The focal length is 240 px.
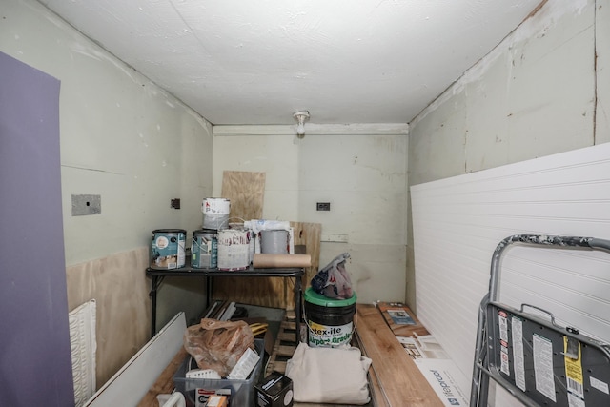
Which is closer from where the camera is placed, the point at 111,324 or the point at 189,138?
the point at 111,324

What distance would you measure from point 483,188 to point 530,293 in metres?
0.54

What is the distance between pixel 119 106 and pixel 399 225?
2.56 metres

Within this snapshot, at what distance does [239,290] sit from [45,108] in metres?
2.14

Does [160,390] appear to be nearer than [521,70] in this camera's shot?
No

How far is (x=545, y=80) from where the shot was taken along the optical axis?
99cm

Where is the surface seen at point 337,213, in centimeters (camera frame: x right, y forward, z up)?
(36, 262, -11)

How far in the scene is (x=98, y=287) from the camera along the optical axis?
1.27 metres

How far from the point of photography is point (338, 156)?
262cm

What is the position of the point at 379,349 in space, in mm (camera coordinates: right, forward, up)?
(558, 1784, -1087)

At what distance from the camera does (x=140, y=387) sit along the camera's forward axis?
4.42ft

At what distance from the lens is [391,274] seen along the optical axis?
2.58 meters

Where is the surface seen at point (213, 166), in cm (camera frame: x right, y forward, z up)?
(-102, 267, 41)

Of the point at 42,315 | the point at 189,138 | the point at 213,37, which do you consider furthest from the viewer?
the point at 189,138

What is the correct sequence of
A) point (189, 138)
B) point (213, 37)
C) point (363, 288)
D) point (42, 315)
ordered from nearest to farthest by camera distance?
point (42, 315), point (213, 37), point (189, 138), point (363, 288)

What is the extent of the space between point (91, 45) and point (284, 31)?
1.01 m

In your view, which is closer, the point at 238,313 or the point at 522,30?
the point at 522,30

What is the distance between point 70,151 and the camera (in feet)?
3.74

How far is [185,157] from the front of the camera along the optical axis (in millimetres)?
2137

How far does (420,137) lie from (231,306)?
7.85ft

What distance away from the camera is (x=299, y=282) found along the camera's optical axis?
1684 millimetres

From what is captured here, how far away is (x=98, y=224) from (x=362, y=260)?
224 centimetres

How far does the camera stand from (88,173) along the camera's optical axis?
1.23 m
